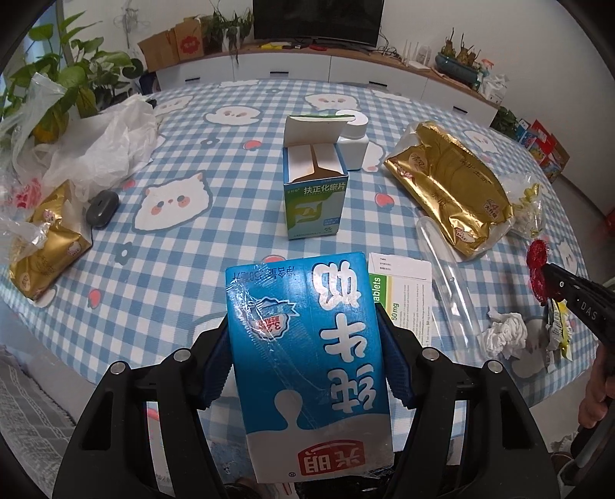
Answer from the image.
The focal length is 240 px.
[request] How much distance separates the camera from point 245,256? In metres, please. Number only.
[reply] 0.216
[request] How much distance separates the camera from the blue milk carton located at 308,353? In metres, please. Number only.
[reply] 0.090
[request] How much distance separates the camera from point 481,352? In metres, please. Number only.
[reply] 0.175
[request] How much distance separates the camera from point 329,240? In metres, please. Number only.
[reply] 0.229
